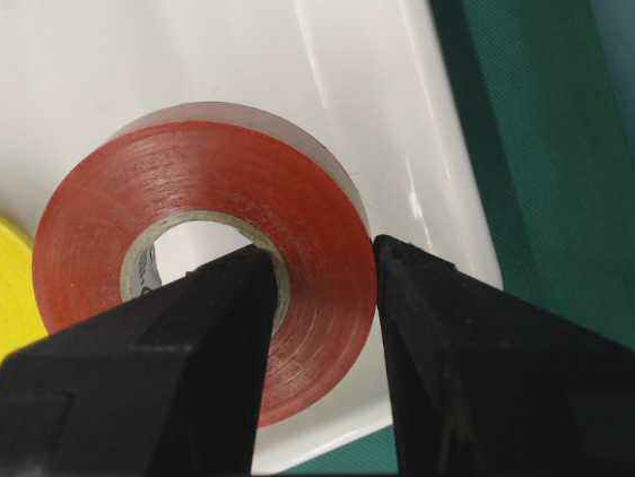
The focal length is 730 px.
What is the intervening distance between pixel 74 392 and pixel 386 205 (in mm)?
174

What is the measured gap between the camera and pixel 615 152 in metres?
0.284

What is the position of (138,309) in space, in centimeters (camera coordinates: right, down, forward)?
(-2.4, 1.0, 9.9)

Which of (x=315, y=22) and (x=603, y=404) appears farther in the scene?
(x=315, y=22)

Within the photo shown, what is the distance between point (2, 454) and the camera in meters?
0.068

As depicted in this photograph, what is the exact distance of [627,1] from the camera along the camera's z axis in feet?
0.908

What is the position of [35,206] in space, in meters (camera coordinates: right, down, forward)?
(-0.084, -0.010, 0.220)

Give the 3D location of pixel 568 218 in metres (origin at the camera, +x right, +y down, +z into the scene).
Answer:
(0.096, -0.008, 0.278)

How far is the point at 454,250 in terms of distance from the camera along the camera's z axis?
0.733 ft

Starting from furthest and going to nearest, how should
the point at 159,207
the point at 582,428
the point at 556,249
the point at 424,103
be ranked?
the point at 556,249
the point at 424,103
the point at 159,207
the point at 582,428

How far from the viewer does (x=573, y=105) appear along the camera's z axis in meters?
0.278

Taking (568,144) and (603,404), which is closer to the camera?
(603,404)

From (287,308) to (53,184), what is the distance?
104 mm

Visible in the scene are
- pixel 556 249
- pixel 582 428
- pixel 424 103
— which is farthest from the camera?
pixel 556 249

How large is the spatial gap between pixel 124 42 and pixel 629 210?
19.8 cm

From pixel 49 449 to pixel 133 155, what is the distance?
3.24 inches

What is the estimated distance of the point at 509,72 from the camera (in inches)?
10.63

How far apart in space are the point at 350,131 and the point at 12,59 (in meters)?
0.105

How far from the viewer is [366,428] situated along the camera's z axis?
0.685 feet

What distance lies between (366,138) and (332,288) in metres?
0.096

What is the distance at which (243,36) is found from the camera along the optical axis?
23.8 cm

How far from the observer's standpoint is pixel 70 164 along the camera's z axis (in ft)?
0.732

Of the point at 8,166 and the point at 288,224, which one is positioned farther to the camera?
the point at 8,166
